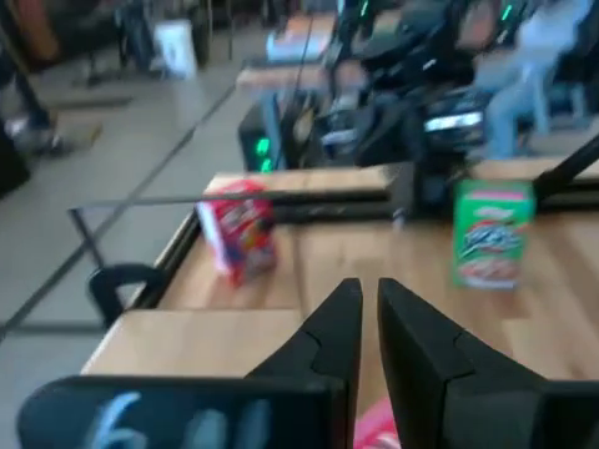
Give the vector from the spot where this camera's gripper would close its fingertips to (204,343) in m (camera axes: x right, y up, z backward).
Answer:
(-0.112, -0.095, -0.291)

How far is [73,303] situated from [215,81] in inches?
153.99

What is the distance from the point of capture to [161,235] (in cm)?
236.5

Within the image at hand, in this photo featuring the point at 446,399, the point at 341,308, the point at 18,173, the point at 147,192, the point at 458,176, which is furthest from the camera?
the point at 18,173

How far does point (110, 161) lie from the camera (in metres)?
3.442

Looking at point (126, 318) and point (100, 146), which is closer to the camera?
point (126, 318)

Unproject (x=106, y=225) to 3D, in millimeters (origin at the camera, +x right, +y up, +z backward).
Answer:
(-1158, -5, -2547)

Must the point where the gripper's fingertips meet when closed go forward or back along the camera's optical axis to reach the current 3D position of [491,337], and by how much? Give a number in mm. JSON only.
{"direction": "forward", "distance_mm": 295}

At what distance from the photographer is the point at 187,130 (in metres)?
3.836

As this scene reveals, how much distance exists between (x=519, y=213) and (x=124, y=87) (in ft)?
18.813

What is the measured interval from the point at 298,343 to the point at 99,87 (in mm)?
6121

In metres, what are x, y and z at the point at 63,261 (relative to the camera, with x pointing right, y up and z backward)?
(-1.261, -0.198, -2.273)

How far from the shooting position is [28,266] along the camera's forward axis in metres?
2.287

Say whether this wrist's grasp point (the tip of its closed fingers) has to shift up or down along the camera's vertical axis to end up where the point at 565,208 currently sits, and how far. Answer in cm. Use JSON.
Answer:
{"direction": "up", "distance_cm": 4.3}

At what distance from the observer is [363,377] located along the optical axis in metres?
0.389

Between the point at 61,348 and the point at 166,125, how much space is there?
109.15 inches

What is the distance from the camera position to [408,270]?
509 millimetres

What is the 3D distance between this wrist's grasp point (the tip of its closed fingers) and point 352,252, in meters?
0.455

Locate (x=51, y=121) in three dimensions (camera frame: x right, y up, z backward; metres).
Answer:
(-2.310, 0.964, -3.989)

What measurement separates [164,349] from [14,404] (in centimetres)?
150.3

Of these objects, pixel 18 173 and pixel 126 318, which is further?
pixel 18 173

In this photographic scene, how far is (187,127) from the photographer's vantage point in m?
3.902

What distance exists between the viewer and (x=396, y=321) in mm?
81

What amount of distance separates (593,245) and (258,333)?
44.2 centimetres

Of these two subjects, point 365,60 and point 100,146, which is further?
point 100,146

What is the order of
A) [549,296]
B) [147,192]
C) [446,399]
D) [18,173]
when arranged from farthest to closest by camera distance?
[18,173]
[147,192]
[549,296]
[446,399]

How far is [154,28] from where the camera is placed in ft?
16.878
